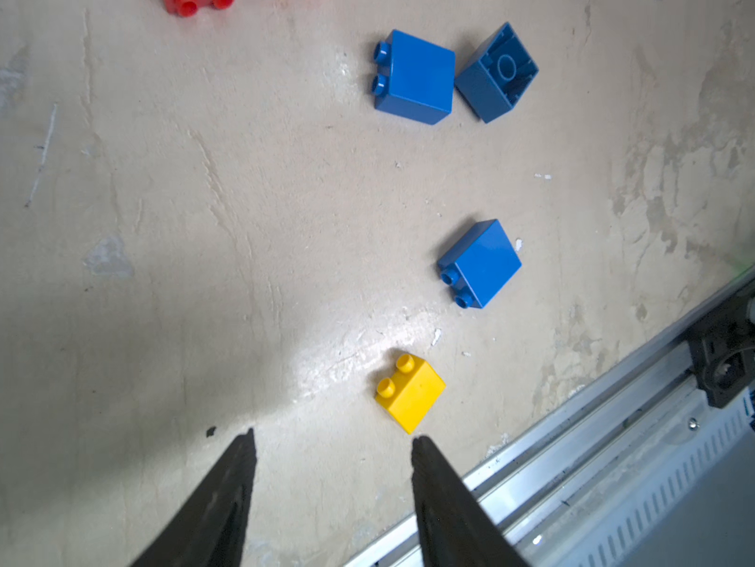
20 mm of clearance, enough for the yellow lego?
No.
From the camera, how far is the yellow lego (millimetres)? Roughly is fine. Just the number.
163
